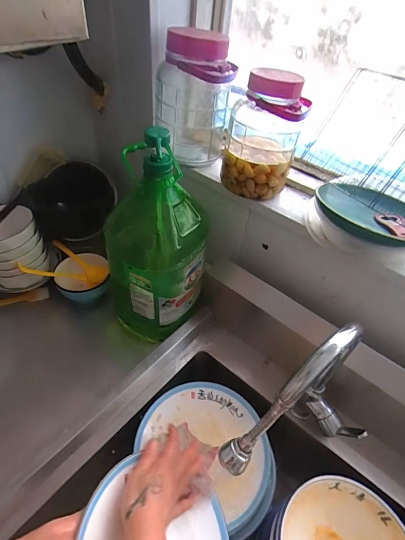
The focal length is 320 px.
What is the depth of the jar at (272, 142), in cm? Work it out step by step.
Edges: (284, 70), (241, 196)
Physical size ≈ 25.7 cm
Size in pixels = sqrt((284 - 241)^2 + (196 - 70)^2) = 133 px
Distance from the camera = focal length * physical size / size in pixels = 320 * 25.7 / 133 = 61.8 cm
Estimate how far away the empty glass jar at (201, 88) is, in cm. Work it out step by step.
Edges: (209, 30), (181, 164)
Physical size ≈ 29.8 cm
Size in pixels = sqrt((209 - 181)^2 + (164 - 30)^2) = 137 px
Distance from the camera = focal length * physical size / size in pixels = 320 * 29.8 / 137 = 69.6 cm
